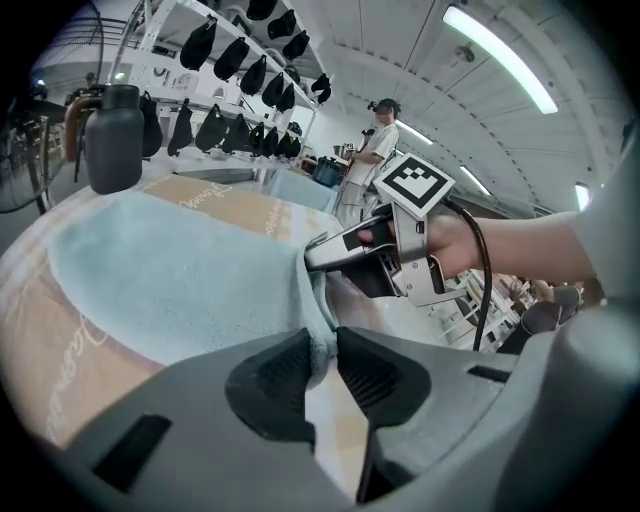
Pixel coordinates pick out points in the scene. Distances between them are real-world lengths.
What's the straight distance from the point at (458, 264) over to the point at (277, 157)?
70.2 in
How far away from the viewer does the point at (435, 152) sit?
138.5 in
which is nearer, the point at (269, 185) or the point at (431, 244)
the point at (431, 244)
